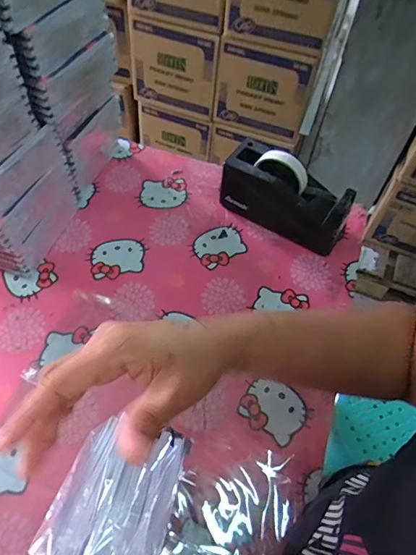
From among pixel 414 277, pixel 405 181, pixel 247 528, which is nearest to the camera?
pixel 247 528

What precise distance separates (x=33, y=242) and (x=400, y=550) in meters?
0.556

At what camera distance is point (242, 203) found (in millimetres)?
685

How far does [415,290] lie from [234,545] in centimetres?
134.0

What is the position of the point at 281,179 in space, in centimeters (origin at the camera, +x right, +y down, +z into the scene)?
(10.9, -14.4, 62.3)

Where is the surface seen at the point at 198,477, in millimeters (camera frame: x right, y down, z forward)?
(-11, 231, 483)

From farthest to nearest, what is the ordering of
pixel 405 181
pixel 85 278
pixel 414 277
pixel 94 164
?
pixel 414 277 → pixel 405 181 → pixel 94 164 → pixel 85 278

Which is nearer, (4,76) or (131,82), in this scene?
(4,76)

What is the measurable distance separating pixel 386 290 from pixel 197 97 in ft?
3.174

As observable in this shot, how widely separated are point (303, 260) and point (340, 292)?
0.075 m

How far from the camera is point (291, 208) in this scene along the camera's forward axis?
64.6 centimetres

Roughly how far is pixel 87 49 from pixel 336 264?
1.538 feet

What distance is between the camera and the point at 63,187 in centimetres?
63.5

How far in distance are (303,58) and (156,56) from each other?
49.5 cm

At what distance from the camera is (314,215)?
0.637m

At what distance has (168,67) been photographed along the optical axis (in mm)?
1427

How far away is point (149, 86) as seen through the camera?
1.509 m

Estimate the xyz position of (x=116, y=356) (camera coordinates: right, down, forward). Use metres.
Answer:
(-0.049, 0.042, 0.225)

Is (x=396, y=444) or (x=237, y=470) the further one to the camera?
(x=396, y=444)

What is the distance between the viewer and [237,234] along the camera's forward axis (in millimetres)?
681

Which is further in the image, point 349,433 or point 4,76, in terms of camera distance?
point 349,433

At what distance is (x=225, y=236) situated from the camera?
2.219ft

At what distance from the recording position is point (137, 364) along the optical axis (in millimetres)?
227
